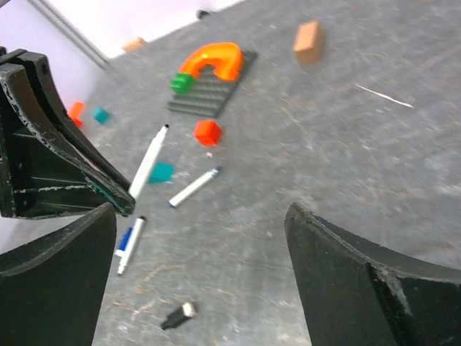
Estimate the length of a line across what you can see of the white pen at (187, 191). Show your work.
True size ≈ 8.6 cm
Opposite edges: (169, 205), (220, 166)
Size in pixels = √((220 − 169)² + (205 − 166)²) = 64 px
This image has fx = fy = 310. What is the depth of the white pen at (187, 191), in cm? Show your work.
Depth = focal length × true size ÷ size in pixels = 310 × 8.6 ÷ 64 = 41.7 cm
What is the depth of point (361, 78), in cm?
35.1
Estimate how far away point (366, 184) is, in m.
0.287
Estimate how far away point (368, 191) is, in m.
0.283
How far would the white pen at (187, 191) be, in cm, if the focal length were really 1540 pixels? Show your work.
Depth = focal length × true size ÷ size in pixels = 1540 × 8.6 ÷ 64 = 206.9 cm
